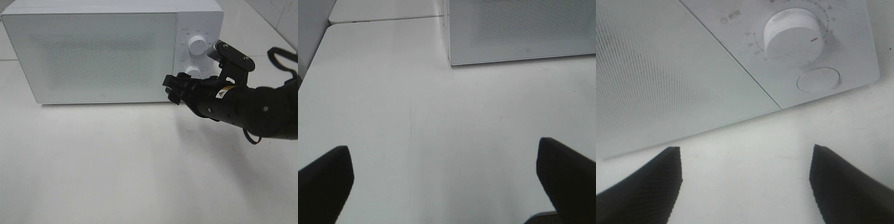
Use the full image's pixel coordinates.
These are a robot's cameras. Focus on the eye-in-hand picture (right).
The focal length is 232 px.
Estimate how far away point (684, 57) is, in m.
0.177
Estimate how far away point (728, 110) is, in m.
0.245
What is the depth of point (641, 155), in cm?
35.4
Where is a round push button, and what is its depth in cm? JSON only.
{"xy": [818, 79], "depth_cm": 20.0}
